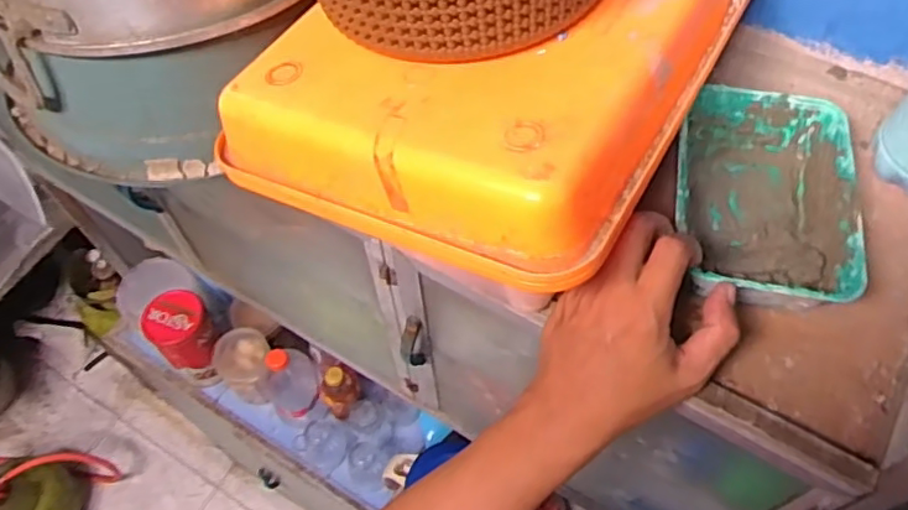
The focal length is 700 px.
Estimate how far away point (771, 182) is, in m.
0.462
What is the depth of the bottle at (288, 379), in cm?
116.2
